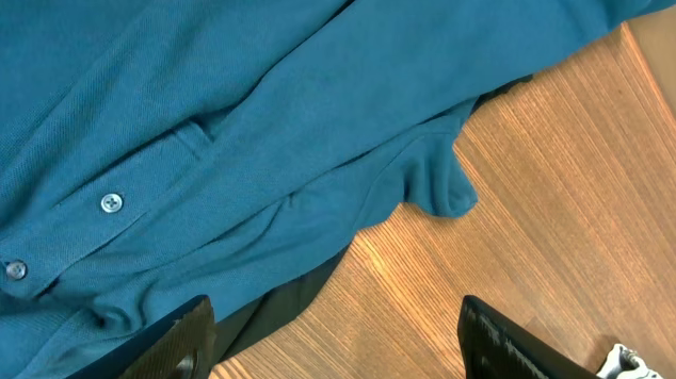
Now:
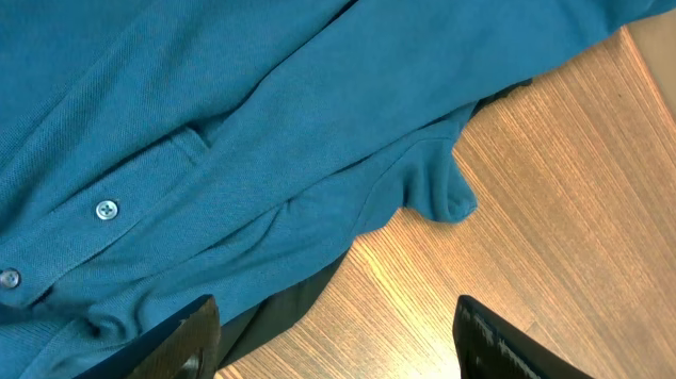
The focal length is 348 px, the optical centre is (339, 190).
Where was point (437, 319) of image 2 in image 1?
[438, 313]
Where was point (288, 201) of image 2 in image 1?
[290, 195]
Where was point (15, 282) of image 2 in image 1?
[22, 274]
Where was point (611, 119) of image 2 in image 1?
[611, 116]
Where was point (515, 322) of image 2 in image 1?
[515, 316]
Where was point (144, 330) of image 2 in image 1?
[147, 322]
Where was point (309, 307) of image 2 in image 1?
[311, 300]
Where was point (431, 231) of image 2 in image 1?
[432, 226]
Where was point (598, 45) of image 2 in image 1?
[598, 41]
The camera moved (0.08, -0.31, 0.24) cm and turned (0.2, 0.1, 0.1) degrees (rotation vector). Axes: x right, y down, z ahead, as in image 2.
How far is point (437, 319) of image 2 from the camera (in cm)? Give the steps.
Match in image 1: (438, 313)
Lens distortion: small
With the camera's turn undone = (438, 313) rotated by (-0.2, -0.1, -0.1) degrees = (438, 314)
Parallax in y = 314 − 319 = -5 px, too small to triangulate
Estimated depth ≈ 30.3 cm
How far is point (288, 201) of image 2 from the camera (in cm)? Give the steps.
Match in image 1: (290, 195)
Lens distortion: small
With the camera's turn undone = (290, 195) rotated by (-0.2, -0.1, -0.1) degrees = (289, 196)
Parallax in y = 196 − 201 = -5 px, too small to triangulate
Estimated depth ≈ 23.4 cm
